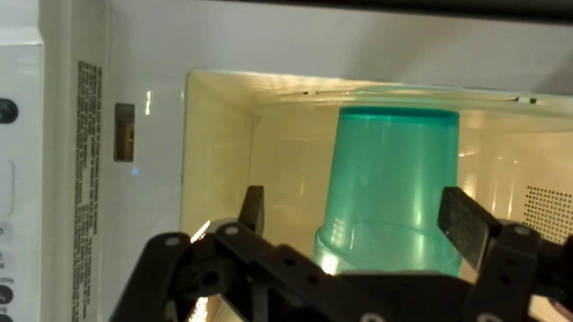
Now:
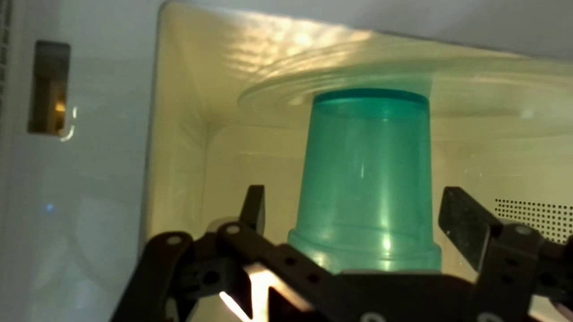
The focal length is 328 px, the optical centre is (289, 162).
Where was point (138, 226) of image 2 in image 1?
[178, 214]
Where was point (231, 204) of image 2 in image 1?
[276, 183]
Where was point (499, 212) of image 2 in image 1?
[535, 200]
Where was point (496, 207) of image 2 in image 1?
[533, 195]
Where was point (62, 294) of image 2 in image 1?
[137, 256]
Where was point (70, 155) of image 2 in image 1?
[137, 173]
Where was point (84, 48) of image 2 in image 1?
[142, 106]
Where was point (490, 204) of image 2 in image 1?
[528, 191]
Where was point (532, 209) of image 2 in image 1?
[565, 199]
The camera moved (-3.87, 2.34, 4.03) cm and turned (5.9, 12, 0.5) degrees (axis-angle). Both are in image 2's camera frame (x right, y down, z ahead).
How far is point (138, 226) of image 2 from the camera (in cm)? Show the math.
In image 1: (178, 214)
Lens distortion: small
With the camera's turn undone = (178, 214) rotated by (-5.9, -12, -0.5) degrees = (91, 258)
Shift in x = 91 - 138 = -47 px
Pixels from centre = 91 - 289 = -198 px
Depth = (focal length * move right - pixels from centre * move ahead) / shift = (328 * (-3.87) - (-198) * 4.03) / (-47) = (-1269.36 - (-797.94)) / (-47) = -471.42 / (-47) = 10.0 cm
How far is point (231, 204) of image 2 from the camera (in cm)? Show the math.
In image 1: (276, 183)
Lens distortion: small
With the camera's turn undone = (276, 183) rotated by (-5.9, -12, -0.5) degrees = (205, 219)
Shift in x = 205 - 231 = -26 px
Pixels from centre = 205 - 289 = -84 px
Depth = (focal length * move right - pixels from centre * move ahead) / shift = (328 * (-3.87) - (-84) * 4.03) / (-26) = (-1269.36 - (-338.52)) / (-26) = -930.84 / (-26) = 35.8 cm
